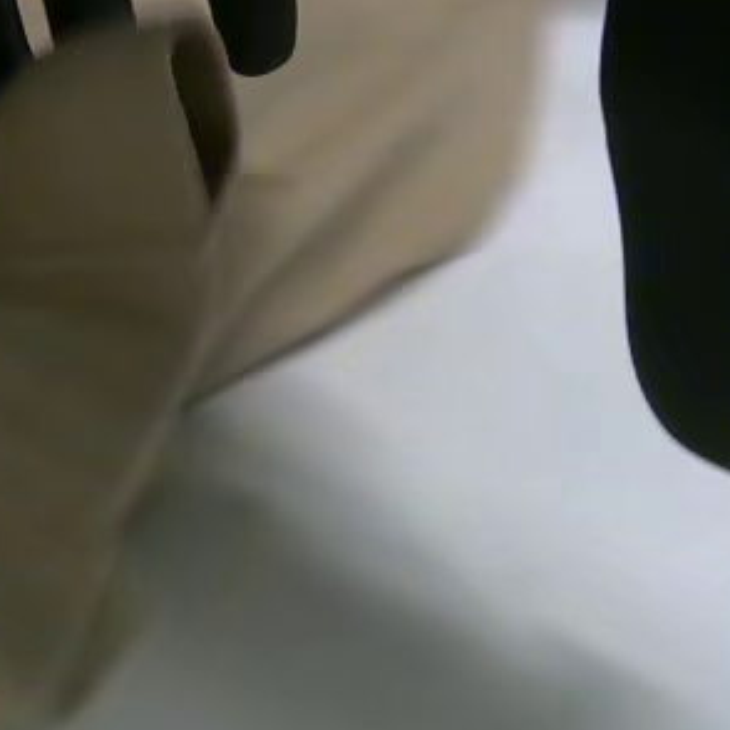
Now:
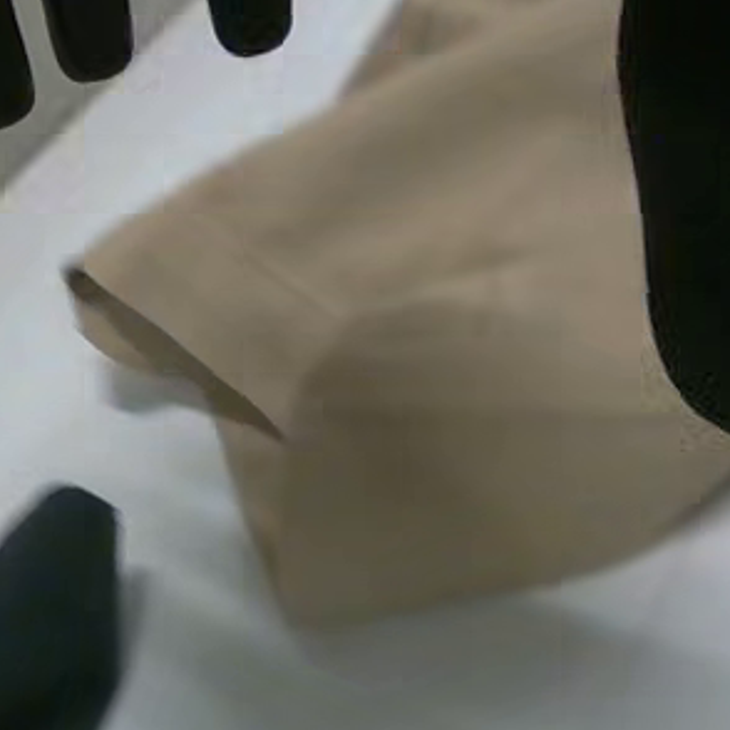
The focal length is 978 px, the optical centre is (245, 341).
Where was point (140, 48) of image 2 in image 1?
out of view
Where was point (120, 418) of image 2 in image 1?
out of view
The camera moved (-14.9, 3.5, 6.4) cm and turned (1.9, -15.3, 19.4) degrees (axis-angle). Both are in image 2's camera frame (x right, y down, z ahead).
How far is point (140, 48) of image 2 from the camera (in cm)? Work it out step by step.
Match in image 1: out of view, so can't triangulate
Depth ≈ 71.0 cm
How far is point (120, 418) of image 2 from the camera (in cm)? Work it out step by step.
Match in image 1: out of view, so can't triangulate
Depth ≈ 34.3 cm
